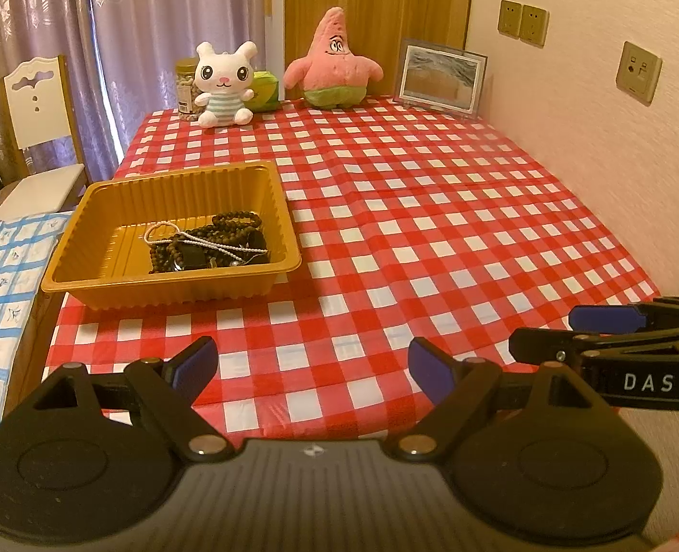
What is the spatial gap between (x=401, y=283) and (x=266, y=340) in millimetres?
166

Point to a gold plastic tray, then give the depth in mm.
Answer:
(82, 239), 350 mm

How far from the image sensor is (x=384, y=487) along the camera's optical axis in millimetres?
51

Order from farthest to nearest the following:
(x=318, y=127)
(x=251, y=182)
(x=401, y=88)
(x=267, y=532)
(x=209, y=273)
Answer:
(x=401, y=88) → (x=318, y=127) → (x=251, y=182) → (x=209, y=273) → (x=267, y=532)

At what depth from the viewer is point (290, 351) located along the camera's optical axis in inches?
13.20

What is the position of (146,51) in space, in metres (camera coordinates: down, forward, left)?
(-1.023, 1.227, 0.869)

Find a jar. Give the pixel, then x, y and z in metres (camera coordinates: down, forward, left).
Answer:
(187, 90), at (-0.401, 0.653, 0.327)

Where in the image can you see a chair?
[42, 143]

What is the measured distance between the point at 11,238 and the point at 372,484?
4.157 ft

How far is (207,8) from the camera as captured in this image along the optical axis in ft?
3.883

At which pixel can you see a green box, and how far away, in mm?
[265,90], 717 mm

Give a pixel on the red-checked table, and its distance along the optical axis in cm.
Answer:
(418,220), 49.7 cm

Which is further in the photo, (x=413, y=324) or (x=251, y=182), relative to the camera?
(x=251, y=182)

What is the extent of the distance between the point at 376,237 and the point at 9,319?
0.866 metres

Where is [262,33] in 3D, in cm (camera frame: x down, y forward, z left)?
(-109.2, 132.4, 33.2)

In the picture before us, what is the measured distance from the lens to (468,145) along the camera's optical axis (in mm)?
701

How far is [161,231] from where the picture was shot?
1.435ft

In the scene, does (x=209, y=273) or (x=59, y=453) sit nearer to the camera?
(x=59, y=453)

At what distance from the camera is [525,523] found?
0.127 ft

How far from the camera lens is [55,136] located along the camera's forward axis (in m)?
1.102

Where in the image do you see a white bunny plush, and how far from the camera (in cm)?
(225,83), 61.4 cm

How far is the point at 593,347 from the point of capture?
0.128 m

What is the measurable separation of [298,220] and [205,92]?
1.301 feet
